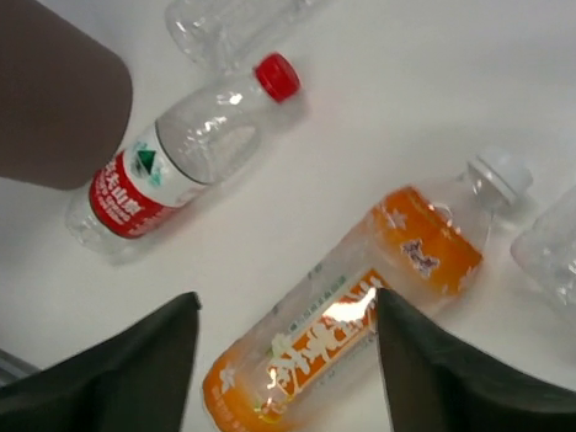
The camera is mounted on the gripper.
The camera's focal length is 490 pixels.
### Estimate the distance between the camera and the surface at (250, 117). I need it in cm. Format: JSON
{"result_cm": 35.4}

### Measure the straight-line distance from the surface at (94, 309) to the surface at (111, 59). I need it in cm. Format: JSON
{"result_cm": 24.4}

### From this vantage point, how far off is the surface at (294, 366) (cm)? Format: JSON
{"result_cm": 25.5}

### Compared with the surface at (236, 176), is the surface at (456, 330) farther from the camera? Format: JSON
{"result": false}

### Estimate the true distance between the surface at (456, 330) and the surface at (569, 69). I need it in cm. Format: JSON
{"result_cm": 15.8}

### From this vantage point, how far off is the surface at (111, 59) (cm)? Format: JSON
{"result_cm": 49.1}

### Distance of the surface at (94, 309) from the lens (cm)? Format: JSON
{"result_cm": 45.6}

